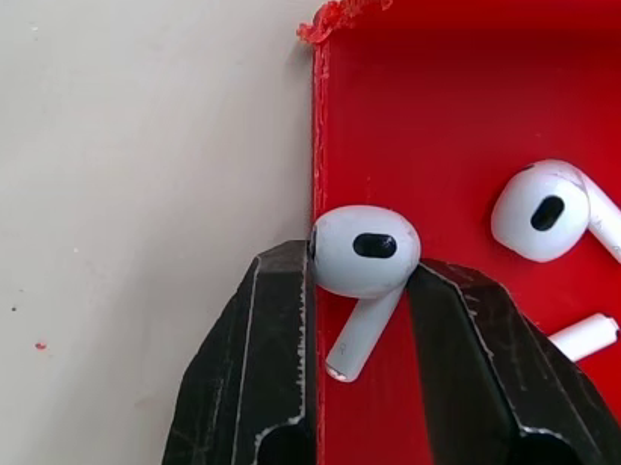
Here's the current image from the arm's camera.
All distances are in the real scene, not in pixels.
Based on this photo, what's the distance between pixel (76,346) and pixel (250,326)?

around 45 millimetres

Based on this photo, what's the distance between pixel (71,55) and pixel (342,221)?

around 50 millimetres

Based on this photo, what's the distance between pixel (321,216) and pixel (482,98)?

around 35 millimetres

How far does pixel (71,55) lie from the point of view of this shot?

around 94 millimetres

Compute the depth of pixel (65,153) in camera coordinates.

around 97 millimetres

